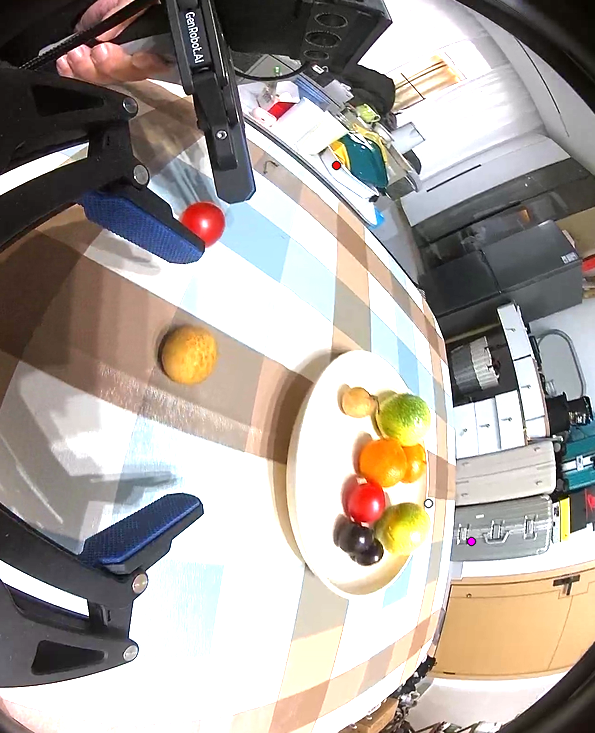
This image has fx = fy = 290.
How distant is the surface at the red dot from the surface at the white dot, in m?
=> 0.845
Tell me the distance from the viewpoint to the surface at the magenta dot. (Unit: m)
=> 1.419
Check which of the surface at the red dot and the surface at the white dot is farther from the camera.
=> surface at the red dot
